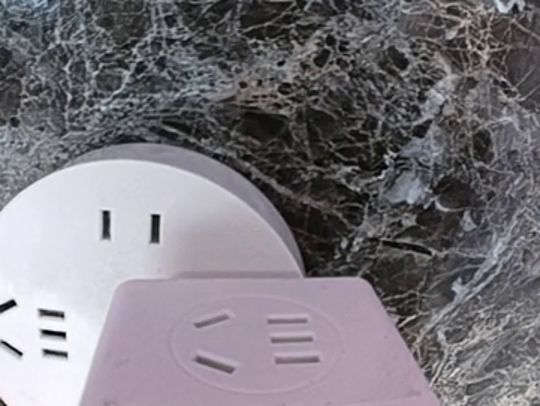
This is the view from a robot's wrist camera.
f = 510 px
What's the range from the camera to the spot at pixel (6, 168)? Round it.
15 cm.
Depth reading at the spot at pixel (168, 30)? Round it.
14 cm.
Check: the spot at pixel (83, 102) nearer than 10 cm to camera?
No.
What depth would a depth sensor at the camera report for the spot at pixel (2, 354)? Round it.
13 cm.
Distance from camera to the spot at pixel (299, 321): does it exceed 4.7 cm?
Yes.
